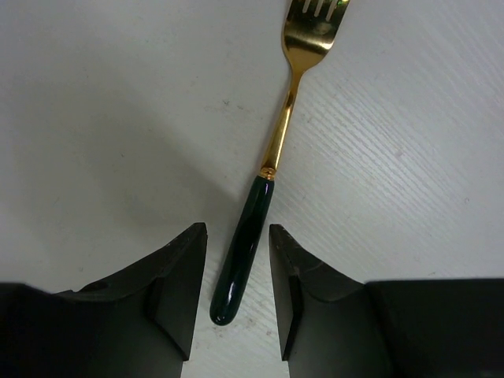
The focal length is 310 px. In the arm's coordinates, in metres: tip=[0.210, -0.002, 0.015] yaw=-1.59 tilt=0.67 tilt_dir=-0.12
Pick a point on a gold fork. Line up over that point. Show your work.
Gold fork: at (313, 20)
Spot straight below the gripper: (241, 224)
Gap right in the picture ≈ 0.033 m
Gap up in the picture ≈ 0.094 m
Picture right, in the arm's axes = (cos(yaw), sin(yaw)) = (cos(-1.59), sin(-1.59)) = (-0.019, -1.000)
Picture up, in the arm's axes = (-sin(yaw), cos(yaw)) = (1.000, -0.019)
Move = gap right * picture right + gap up * picture up = 0.033 * (-0.019, -1.000) + 0.094 * (1.000, -0.019) = (0.093, -0.035) m
Goal = tip + move = (0.210, -0.002) + (0.093, -0.035) = (0.303, -0.037) m
Length of the move = sqrt(0.093^2 + (-0.035)^2) = 0.099 m
Already lined up (within 0.02 m)? 0.099 >= 0.02, so no
